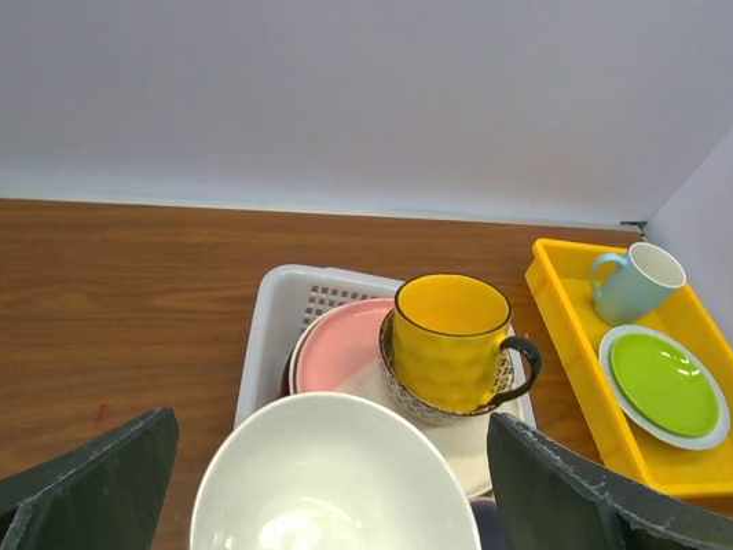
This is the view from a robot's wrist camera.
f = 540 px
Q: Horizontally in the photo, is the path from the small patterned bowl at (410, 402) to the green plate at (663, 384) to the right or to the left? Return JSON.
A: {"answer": "right"}
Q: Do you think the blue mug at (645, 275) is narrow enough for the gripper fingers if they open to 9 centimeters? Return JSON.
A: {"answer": false}
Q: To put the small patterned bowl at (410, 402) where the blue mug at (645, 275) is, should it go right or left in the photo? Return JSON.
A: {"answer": "right"}
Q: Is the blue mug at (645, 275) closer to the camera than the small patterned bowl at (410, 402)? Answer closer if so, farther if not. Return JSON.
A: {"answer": "farther"}
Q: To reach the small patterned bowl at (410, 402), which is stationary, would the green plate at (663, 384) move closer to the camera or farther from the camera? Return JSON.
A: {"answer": "closer"}
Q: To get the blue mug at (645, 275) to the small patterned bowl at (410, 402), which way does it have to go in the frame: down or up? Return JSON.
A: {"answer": "down"}
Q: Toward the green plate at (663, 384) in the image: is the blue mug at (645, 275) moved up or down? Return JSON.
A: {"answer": "down"}
